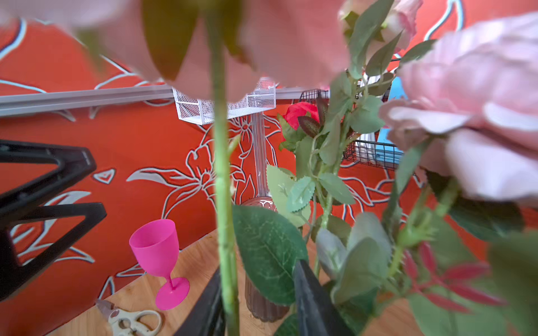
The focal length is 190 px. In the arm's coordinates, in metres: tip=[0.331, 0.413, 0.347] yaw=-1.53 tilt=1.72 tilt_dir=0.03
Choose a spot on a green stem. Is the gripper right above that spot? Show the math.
Green stem: pixel (225, 224)
Going straight down, the gripper lands at: (260, 269)
Error right in the picture: about -0.009 m
Error up in the picture: about -0.018 m, after correcting for the viewing angle (in raw pixels, the point is above the landing spot)
Picture right, in the arm's axes = (cos(yaw), sin(yaw)) = (cos(-1.53), sin(-1.53)) = (0.041, -0.999)
Picture up, in the arm's axes = (-sin(yaw), cos(yaw)) = (0.999, 0.041)
Move = error right * picture right + error up * picture up = -0.009 * (0.041, -0.999) + (-0.018) * (0.999, 0.041) = (-0.018, 0.008) m
New position = tip + move = (0.331, 0.413) + (-0.018, 0.008) = (0.313, 0.421) m
Distance to move = sqrt((-0.018)^2 + 0.008^2) = 0.01970 m
Lined up (within 0.02 m)? 0.01970 < 0.02, so yes
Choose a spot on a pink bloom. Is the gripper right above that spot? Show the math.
Pink bloom: pixel (471, 85)
Going straight down, the gripper lands at: (260, 269)
Error right in the picture: about 0.076 m
Error up in the picture: about -0.010 m, after correcting for the viewing angle (in raw pixels, the point is above the landing spot)
Picture right, in the arm's axes = (cos(yaw), sin(yaw)) = (cos(-1.53), sin(-1.53)) = (0.041, -0.999)
Picture up, in the arm's axes = (-sin(yaw), cos(yaw)) = (0.999, 0.041)
Move = error right * picture right + error up * picture up = 0.076 * (0.041, -0.999) + (-0.010) * (0.999, 0.041) = (-0.007, -0.076) m
New position = tip + move = (0.331, 0.413) + (-0.007, -0.076) = (0.324, 0.337) m
Distance to move = sqrt((-0.007)^2 + (-0.076)^2) = 0.076 m
Lined up (within 0.02 m)? 0.076 >= 0.02, so no
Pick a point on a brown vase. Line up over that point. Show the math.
Brown vase: pixel (262, 314)
Going straight down, the gripper lands at: (260, 269)
Error right in the picture: about -0.027 m
Error up in the picture: about 0.187 m, after correcting for the viewing angle (in raw pixels, the point is below the landing spot)
Picture right, in the arm's axes = (cos(yaw), sin(yaw)) = (cos(-1.53), sin(-1.53)) = (0.041, -0.999)
Picture up, in the arm's axes = (-sin(yaw), cos(yaw)) = (0.999, 0.041)
Move = error right * picture right + error up * picture up = -0.027 * (0.041, -0.999) + 0.187 * (0.999, 0.041) = (0.186, 0.035) m
New position = tip + move = (0.331, 0.413) + (0.186, 0.035) = (0.517, 0.448) m
Distance to move = sqrt(0.186^2 + 0.035^2) = 0.189 m
Lined up already (within 0.02 m)? 0.189 >= 0.02, so no
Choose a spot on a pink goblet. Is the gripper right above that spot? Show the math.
Pink goblet: pixel (155, 233)
Going straight down, the gripper lands at: (260, 269)
Error right in the picture: about -0.250 m
Error up in the picture: about 0.277 m
Picture right, in the arm's axes = (cos(yaw), sin(yaw)) = (cos(-1.53), sin(-1.53)) = (0.041, -0.999)
Picture up, in the arm's axes = (-sin(yaw), cos(yaw)) = (0.999, 0.041)
Move = error right * picture right + error up * picture up = -0.250 * (0.041, -0.999) + 0.277 * (0.999, 0.041) = (0.266, 0.261) m
New position = tip + move = (0.331, 0.413) + (0.266, 0.261) = (0.597, 0.674) m
Distance to move = sqrt(0.266^2 + 0.261^2) = 0.373 m
Lined up (within 0.02 m)? 0.373 >= 0.02, so no
